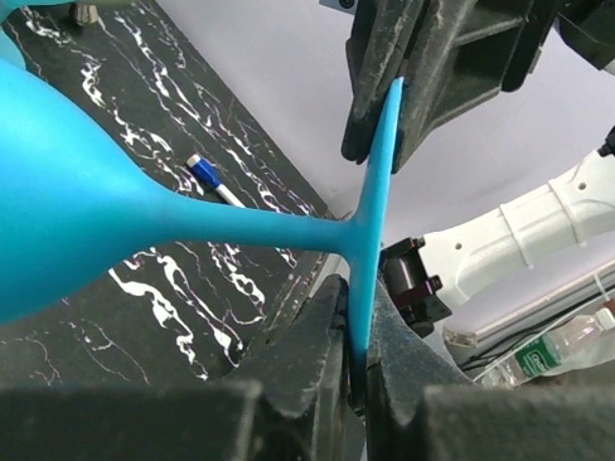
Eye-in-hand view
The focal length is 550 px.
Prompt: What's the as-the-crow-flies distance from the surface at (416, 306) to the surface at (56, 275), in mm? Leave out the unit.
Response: 406

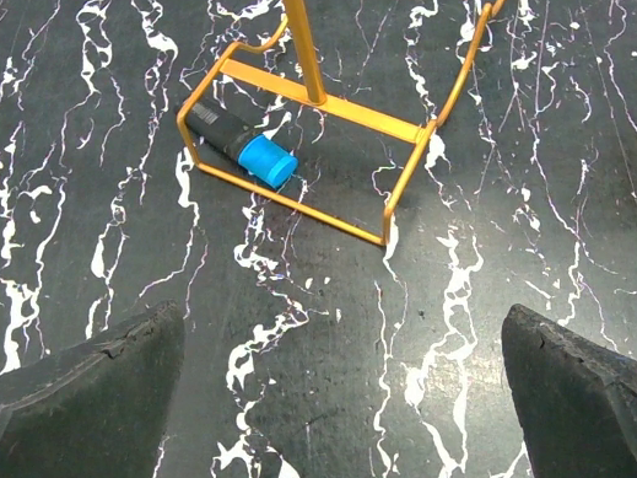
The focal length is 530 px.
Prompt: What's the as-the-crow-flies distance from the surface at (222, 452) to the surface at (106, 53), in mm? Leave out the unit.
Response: 327

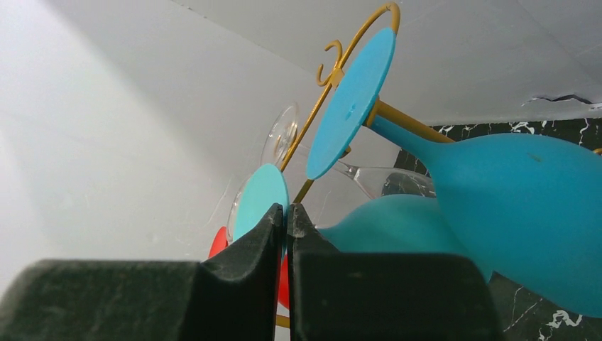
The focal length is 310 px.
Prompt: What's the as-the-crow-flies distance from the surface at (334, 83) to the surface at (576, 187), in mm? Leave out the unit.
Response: 146

